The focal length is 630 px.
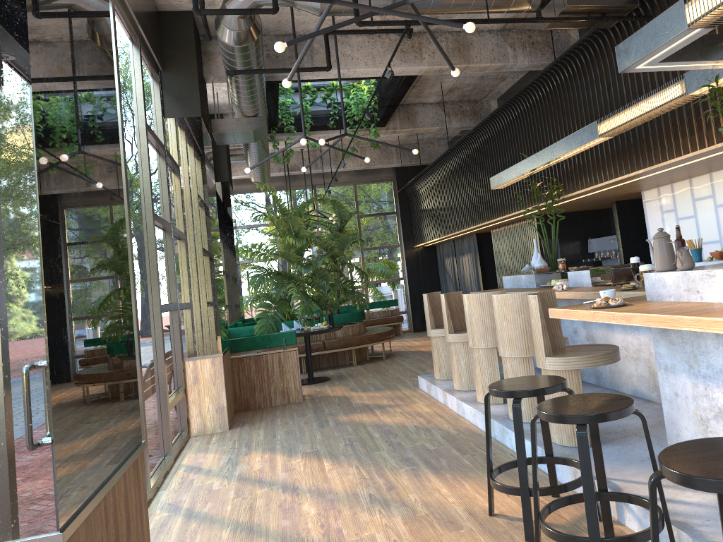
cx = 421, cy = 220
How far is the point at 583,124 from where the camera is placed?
22.3 feet

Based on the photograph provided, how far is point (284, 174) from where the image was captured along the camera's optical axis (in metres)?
13.9

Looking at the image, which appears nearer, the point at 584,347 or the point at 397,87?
the point at 584,347

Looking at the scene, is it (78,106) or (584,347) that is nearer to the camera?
(78,106)

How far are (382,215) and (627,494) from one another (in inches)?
502

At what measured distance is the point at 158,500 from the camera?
4350mm

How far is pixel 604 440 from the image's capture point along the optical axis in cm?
401

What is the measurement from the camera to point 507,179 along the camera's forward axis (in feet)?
24.4

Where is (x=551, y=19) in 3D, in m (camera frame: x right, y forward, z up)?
(1.07, 5.17, 1.66)

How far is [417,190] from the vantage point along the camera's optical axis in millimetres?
14443

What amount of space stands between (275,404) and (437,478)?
3848mm

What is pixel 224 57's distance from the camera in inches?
233

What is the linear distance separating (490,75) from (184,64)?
16.9 feet

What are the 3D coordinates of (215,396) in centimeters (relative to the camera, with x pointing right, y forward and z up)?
(-209, 637, -179)

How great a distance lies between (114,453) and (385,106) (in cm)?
820

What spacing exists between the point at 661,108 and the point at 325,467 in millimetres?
3598

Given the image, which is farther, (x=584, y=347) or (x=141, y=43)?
(x=141, y=43)

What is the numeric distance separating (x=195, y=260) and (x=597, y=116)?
442cm

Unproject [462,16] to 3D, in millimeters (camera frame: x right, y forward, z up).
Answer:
(501, 7755, 2529)

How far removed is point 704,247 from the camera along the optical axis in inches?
259

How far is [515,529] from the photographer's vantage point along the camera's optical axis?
3171 mm

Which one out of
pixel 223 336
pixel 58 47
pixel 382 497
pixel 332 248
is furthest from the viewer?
pixel 332 248

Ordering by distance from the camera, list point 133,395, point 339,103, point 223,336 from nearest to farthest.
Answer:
point 133,395 < point 223,336 < point 339,103
